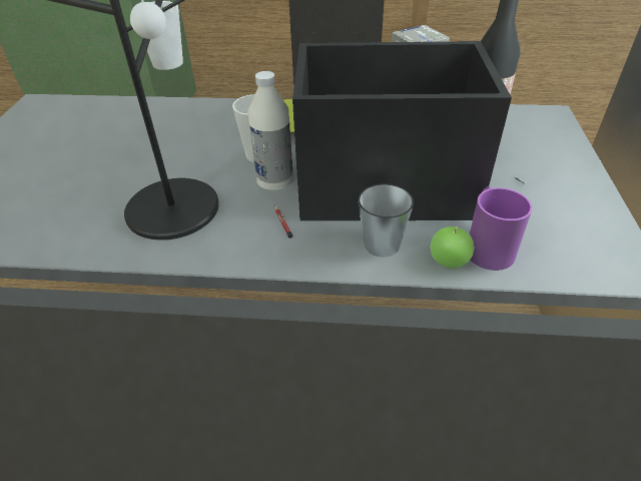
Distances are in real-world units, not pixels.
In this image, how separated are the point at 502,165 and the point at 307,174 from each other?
0.403 metres

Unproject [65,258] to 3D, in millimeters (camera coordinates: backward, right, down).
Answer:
(-787, -400, 27)

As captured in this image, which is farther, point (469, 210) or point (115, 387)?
point (469, 210)

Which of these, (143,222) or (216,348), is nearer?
(216,348)

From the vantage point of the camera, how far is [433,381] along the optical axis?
1.496ft

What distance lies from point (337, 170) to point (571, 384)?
0.450 metres

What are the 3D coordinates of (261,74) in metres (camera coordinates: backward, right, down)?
(-0.798, -0.093, -0.263)

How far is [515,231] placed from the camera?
0.699m

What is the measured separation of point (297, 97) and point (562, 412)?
1.630 ft

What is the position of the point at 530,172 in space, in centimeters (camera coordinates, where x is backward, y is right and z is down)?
(-93.1, 38.9, -12.5)

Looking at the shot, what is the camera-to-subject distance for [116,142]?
103.7 cm

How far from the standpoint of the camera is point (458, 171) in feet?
2.523

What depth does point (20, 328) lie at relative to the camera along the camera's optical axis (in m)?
0.454

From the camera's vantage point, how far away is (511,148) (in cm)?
99.2

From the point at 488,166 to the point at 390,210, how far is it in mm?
161

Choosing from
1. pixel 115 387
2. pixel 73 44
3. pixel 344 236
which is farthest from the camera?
pixel 73 44

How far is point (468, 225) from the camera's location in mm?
825

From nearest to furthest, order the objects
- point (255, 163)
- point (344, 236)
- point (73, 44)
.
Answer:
point (344, 236) → point (255, 163) → point (73, 44)

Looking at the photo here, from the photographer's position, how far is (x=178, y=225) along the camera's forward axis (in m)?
0.817

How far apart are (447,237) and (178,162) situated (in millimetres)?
545

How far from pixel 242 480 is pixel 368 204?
0.422 m

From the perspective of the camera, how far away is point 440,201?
0.809 meters
